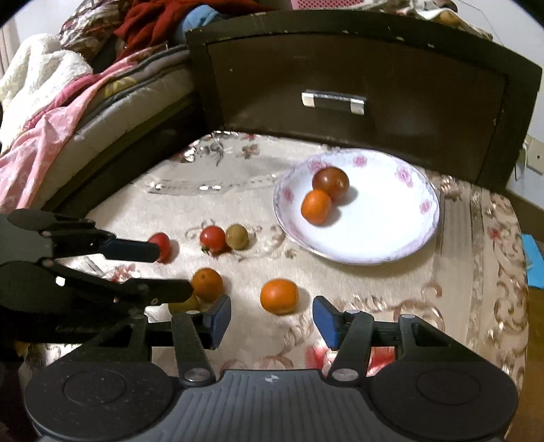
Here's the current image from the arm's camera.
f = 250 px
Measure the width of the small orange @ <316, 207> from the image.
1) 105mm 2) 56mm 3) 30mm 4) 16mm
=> 3
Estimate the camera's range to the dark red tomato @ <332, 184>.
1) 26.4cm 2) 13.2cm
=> 1
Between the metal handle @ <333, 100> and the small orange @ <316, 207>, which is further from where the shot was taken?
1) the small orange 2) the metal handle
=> 2
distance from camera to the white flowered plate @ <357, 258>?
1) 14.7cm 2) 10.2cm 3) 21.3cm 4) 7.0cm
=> 3
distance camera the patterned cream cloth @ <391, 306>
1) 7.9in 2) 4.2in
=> 1
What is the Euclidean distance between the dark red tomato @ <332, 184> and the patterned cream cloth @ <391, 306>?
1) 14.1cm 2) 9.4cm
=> 1
